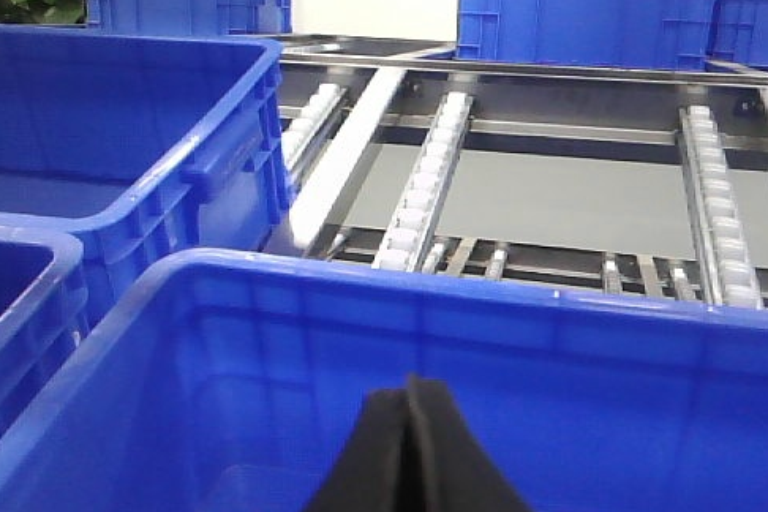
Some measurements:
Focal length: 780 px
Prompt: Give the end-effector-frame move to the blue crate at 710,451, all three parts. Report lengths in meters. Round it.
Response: right 0.16, down 0.18, forward 0.25

